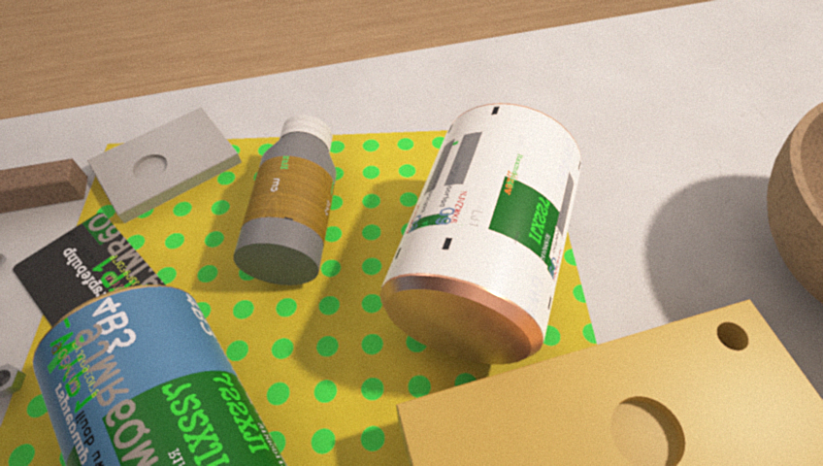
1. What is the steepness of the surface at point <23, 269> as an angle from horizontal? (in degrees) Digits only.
0
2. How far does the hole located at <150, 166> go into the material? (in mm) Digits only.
3
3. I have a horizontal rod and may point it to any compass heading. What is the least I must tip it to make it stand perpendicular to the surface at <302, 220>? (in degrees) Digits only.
51
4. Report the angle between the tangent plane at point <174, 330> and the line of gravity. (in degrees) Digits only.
44
